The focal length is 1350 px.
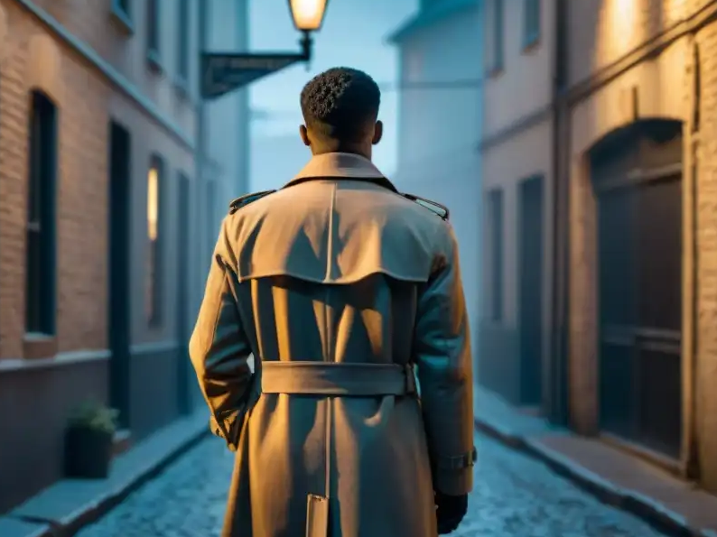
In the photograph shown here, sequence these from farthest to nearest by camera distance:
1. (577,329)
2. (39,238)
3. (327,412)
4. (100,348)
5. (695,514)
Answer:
(577,329), (100,348), (39,238), (695,514), (327,412)

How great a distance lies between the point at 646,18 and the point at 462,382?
29.3 feet

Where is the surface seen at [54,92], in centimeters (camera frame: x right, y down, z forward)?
(-231, -134, 1021)

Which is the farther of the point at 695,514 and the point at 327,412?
the point at 695,514

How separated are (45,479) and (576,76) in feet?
24.9

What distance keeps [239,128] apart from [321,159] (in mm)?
22802

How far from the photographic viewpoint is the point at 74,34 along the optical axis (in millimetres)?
10909

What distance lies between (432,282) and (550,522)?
19.4 ft

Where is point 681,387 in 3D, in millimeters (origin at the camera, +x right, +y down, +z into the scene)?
(2638, 974, 11168)

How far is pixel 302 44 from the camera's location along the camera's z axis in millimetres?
12902

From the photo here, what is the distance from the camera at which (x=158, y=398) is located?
595 inches

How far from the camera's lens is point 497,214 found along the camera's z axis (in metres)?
20.1

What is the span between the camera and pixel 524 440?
1345cm

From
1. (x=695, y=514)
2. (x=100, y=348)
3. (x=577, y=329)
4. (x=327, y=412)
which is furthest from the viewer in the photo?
(x=577, y=329)

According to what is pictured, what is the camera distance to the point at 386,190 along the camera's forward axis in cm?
364

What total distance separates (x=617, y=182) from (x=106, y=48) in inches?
199

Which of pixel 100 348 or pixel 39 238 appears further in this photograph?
pixel 100 348

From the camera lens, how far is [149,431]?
14542 millimetres

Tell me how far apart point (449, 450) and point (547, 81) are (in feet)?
42.0

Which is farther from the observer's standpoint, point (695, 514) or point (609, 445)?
point (609, 445)

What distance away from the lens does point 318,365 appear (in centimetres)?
348

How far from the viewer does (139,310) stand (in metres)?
14.1

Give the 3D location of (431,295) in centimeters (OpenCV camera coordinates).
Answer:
(19, 7, 349)
